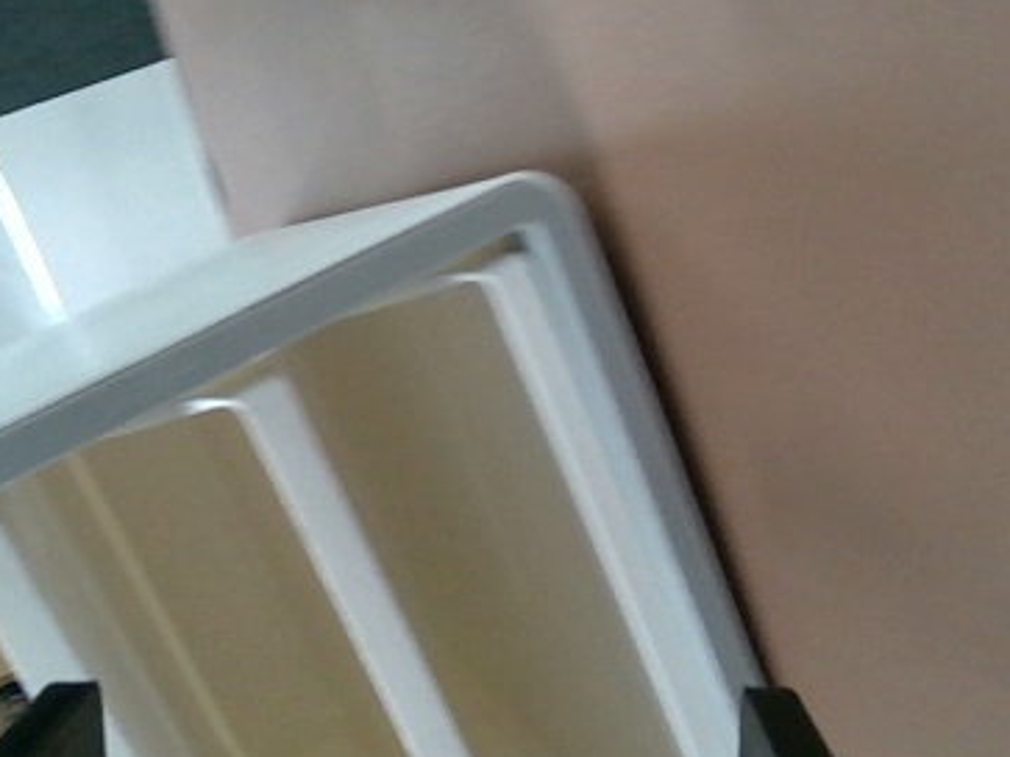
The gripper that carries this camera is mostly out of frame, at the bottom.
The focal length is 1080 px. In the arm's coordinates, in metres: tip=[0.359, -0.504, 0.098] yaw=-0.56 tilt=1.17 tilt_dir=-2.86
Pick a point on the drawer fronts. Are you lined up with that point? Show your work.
Drawer fronts: pixel (399, 633)
Where the gripper would land if it went straight down: (914, 429)
Gap right in the image ~ -0.052 m
Gap up in the image ~ -0.072 m
Image right, in the arm's axes = (cos(yaw), sin(yaw)) = (cos(-0.56), sin(-0.56)) = (0.847, -0.531)
Image up, in the arm's axes = (-sin(yaw), cos(yaw)) = (0.531, 0.847)
Move = gap right * image right + gap up * image up = -0.052 * (0.847, -0.531) + (-0.072) * (0.531, 0.847) = (-0.082, -0.033) m
Goal = tip + move = (0.359, -0.504) + (-0.082, -0.033) = (0.277, -0.537) m
Length of the move = sqrt((-0.082)**2 + (-0.033)**2) = 0.088 m
Lined up (within 0.02 m)? 0.088 >= 0.02, so no
